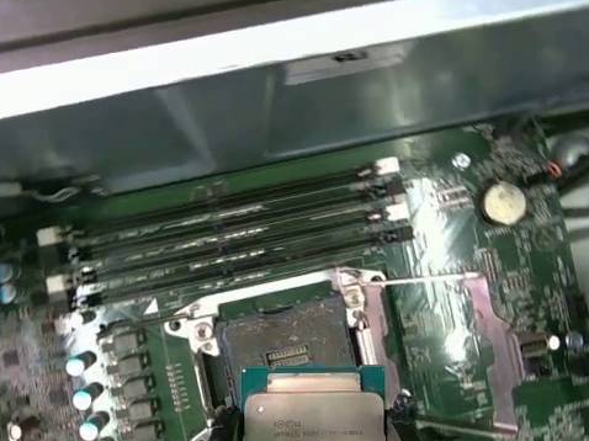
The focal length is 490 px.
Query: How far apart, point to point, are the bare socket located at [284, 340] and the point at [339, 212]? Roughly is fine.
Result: 6cm or so.
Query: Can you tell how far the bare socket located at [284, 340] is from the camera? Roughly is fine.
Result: Roughly 22cm.
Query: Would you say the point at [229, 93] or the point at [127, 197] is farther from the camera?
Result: The point at [127, 197], by depth.
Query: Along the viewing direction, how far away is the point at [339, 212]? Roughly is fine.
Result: About 23cm.
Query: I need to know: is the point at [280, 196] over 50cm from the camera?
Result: nope
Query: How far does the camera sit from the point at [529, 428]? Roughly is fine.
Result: The point at [529, 428] sits about 23cm away.
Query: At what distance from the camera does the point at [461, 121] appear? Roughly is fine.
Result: It's roughly 23cm from the lens.
